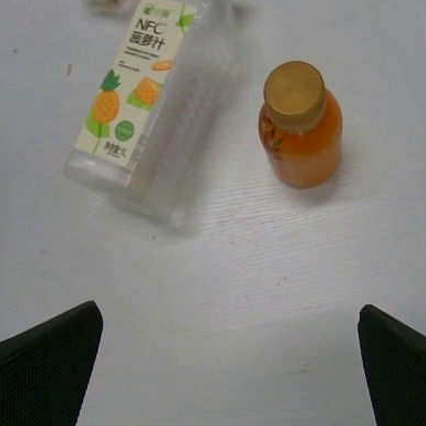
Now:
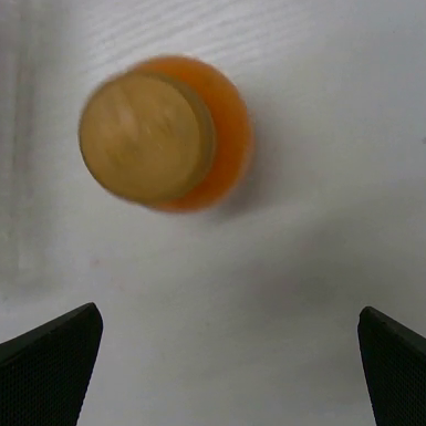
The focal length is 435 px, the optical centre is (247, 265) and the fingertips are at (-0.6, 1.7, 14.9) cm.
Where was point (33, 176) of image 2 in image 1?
[200, 164]
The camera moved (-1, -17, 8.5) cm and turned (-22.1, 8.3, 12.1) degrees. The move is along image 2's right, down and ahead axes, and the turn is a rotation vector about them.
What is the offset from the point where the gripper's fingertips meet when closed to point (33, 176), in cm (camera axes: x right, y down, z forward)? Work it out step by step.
Same point in image 1: (200, 164)
Lens distortion: small
Corrected for the turn = (200, 164) rotated by (22.1, -8.3, -12.1) degrees = (74, -24)
Disparity in y = -24 - 176 = -200 px
Pixels from centre = -24 - 265 = -289 px
Depth = (focal length × move down - pixels from centre × move ahead) / disparity = (435 × (-17) - (-289) × 8.5) / (-200) = (-7395 - (-2456.5)) / (-200) = -4938.5 / (-200) = 24.7 cm
Right of the camera = (x - centre x) × depth / focal length = (33 - 247) × 24.7 / 435 = -12.2 cm
Down from the camera = (y - centre y) × depth / focal length = (176 - 265) × 24.7 / 435 = -5.1 cm
Offset = (right, down, depth) - fingertips = (-12.2, -5.1, 24.7) - (-0.6, 1.7, 14.9) = (-11.6, -6.8, 9.8) cm
Between the fingers? no
